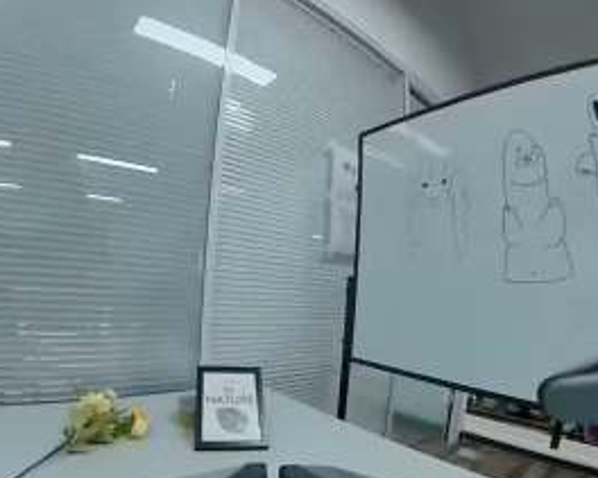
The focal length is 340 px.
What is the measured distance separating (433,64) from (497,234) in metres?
1.936

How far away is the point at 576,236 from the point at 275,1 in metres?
1.455

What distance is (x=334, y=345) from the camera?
142.9 cm

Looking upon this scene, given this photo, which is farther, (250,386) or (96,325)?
(96,325)

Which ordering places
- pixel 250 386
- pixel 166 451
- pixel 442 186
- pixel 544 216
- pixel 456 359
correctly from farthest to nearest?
1. pixel 442 186
2. pixel 456 359
3. pixel 544 216
4. pixel 250 386
5. pixel 166 451

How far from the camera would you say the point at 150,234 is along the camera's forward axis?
95.9 cm

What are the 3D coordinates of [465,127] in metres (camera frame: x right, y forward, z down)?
(0.524, 1.039, -0.362)

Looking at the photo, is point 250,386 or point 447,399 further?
point 447,399

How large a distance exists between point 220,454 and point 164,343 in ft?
1.508

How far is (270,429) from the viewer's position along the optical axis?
0.728 meters

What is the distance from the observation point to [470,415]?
2.443 meters

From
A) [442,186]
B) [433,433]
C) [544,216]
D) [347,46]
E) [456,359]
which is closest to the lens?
[544,216]

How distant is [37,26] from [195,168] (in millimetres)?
652

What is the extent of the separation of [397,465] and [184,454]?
0.427 metres

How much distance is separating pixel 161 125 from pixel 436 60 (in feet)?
7.180

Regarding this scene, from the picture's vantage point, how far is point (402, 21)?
2.118m

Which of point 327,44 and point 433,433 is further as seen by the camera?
point 433,433

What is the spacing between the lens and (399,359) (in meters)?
1.089

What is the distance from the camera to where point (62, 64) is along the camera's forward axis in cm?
82.4

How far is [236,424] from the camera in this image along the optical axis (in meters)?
0.645

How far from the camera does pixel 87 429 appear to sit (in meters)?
0.525

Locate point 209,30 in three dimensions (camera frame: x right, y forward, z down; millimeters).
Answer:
(-310, 1164, -770)

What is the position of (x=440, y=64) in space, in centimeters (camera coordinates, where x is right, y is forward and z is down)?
(104.7, 240.9, -131.8)
